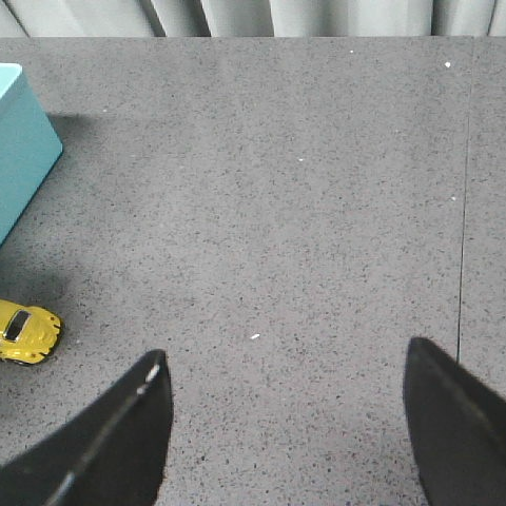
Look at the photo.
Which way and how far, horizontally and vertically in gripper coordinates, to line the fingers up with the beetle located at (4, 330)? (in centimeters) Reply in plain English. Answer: The alignment correction needed for the beetle located at (4, 330) in the gripper's own frame is 22.0 centimeters left and 13.6 centimeters down.
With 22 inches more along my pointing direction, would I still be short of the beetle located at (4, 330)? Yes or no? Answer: no
